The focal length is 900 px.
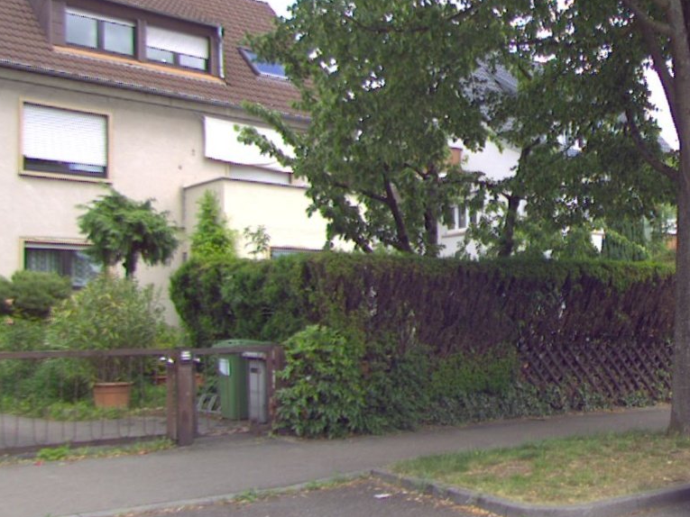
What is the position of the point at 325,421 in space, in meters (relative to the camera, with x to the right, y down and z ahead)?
(-0.21, 1.81, 10.51)

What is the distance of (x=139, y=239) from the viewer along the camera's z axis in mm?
15769

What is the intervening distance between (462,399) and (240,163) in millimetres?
13757

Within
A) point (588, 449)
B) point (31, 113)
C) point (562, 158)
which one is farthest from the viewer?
point (31, 113)

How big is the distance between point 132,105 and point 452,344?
13.4m

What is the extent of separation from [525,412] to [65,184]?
1324 centimetres

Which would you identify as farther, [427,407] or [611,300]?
[611,300]

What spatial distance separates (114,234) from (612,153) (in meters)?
8.41

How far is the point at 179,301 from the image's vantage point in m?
13.8

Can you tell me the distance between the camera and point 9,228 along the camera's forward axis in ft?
68.6

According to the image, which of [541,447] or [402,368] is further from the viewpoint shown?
[402,368]

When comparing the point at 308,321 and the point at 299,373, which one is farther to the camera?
the point at 308,321

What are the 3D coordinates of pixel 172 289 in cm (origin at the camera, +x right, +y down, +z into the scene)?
(-245, 46, 1393)

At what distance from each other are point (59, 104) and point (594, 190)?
13.6m

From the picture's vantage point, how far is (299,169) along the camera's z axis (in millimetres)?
12955

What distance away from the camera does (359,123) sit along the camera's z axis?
9218 millimetres

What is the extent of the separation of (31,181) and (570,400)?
13561mm

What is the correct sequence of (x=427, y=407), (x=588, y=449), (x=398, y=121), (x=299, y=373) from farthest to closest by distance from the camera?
(x=427, y=407) → (x=299, y=373) → (x=398, y=121) → (x=588, y=449)

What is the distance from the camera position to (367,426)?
10.7 m

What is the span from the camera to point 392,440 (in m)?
10.1

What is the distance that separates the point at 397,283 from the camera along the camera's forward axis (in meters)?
11.3

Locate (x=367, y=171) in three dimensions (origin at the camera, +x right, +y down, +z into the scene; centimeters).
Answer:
(32, -109, 1197)

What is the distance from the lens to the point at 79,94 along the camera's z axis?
2188 cm
